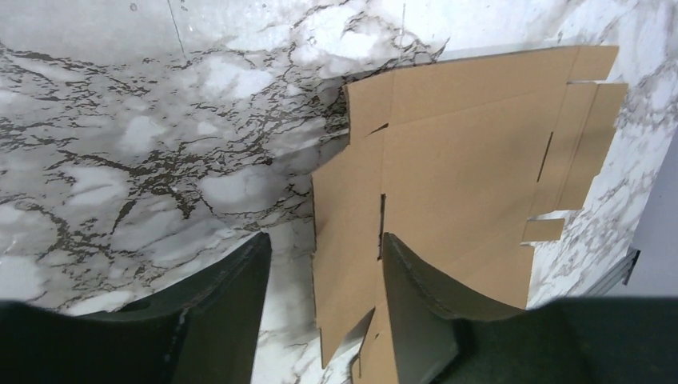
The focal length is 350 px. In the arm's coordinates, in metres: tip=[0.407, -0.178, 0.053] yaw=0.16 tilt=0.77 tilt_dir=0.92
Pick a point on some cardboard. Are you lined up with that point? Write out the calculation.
Cardboard: at (474, 152)
Going straight down, the gripper lands at: (287, 212)
Error right in the picture ≈ 0.146 m
Error up in the picture ≈ 0.011 m
Picture right, in the arm's axes = (cos(yaw), sin(yaw)) = (cos(0.16), sin(0.16)) = (0.987, 0.159)
Picture up, in the arm's axes = (-sin(yaw), cos(yaw)) = (-0.159, 0.987)
Move = error right * picture right + error up * picture up = 0.146 * (0.987, 0.159) + 0.011 * (-0.159, 0.987) = (0.142, 0.034) m
Goal = tip + move = (0.407, -0.178) + (0.142, 0.034) = (0.549, -0.144) m
Distance to move = sqrt(0.142^2 + 0.034^2) = 0.146 m
Lined up (within 0.02 m)? 0.146 >= 0.02, so no
